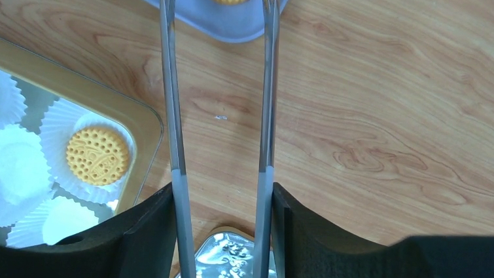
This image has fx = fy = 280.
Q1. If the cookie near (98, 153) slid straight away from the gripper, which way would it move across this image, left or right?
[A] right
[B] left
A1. B

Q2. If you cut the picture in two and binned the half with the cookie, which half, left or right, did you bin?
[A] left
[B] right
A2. A

